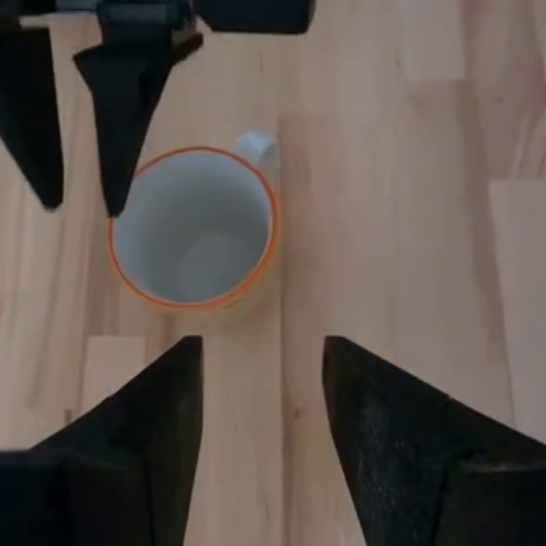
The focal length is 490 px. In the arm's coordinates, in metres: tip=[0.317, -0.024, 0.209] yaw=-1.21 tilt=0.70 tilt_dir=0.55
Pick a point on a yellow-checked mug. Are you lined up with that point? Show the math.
Yellow-checked mug: pixel (194, 234)
Spot straight below the gripper: (298, 419)
Gap right in the image: about -0.062 m
Gap up in the image: about 0.117 m
Image right, in the arm's axes = (cos(yaw), sin(yaw)) = (cos(-1.21), sin(-1.21)) = (0.353, -0.936)
Image up, in the arm's axes = (-sin(yaw), cos(yaw)) = (0.936, 0.353)
Move = gap right * image right + gap up * image up = -0.062 * (0.353, -0.936) + 0.117 * (0.936, 0.353) = (0.088, 0.099) m
Target = tip + move = (0.317, -0.024) + (0.088, 0.099) = (0.405, 0.075) m
Length of the move = sqrt(0.088^2 + 0.099^2) = 0.132 m
Lined up (within 0.02 m)? 0.132 >= 0.02, so no
